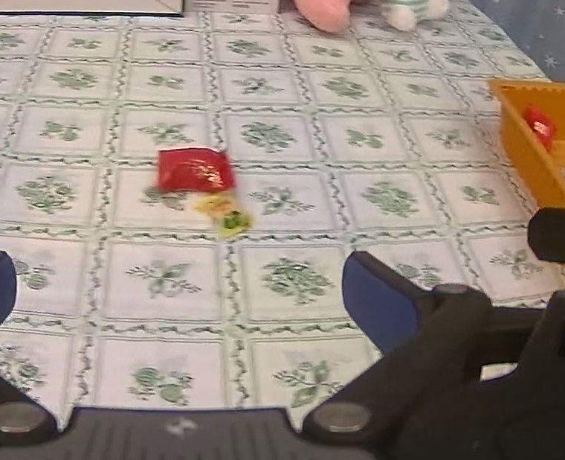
Question: Range to point (156, 57) (inches)?
Answer: 24.1 inches

Question: Point (557, 227) is how far from the camera (inches)?
Answer: 7.9 inches

Question: Does the gap between the lens and point (68, 30) exceed 54 inches? True or false?
Answer: false

